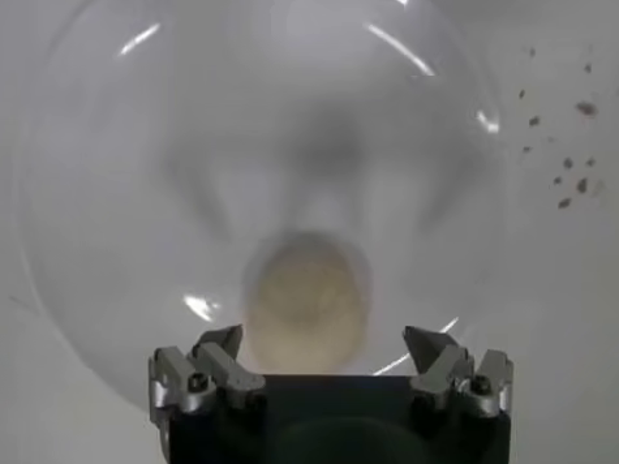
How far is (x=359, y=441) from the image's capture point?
12.9cm

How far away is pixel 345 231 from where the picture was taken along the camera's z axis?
0.965 ft

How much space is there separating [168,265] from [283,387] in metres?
0.16

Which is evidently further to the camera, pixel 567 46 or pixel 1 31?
pixel 567 46

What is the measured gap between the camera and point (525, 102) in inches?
11.79

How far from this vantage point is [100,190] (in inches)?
10.92

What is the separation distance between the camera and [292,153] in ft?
0.94

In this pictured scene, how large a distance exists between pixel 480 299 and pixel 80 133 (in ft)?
0.96

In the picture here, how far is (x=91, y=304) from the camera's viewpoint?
0.925 ft

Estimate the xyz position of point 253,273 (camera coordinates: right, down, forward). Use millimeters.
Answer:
(-38, 28, 291)

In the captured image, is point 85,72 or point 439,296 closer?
point 85,72

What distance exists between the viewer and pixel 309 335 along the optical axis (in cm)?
29.5

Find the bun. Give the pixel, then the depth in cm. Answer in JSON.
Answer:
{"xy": [305, 305], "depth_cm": 29.4}

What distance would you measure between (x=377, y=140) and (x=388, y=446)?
0.21 m

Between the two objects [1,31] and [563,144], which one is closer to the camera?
[1,31]

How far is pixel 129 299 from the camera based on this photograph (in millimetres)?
284

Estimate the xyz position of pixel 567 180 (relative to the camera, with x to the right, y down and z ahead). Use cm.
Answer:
(18.5, -3.7, 30.6)

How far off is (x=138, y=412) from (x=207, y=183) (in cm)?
16.4
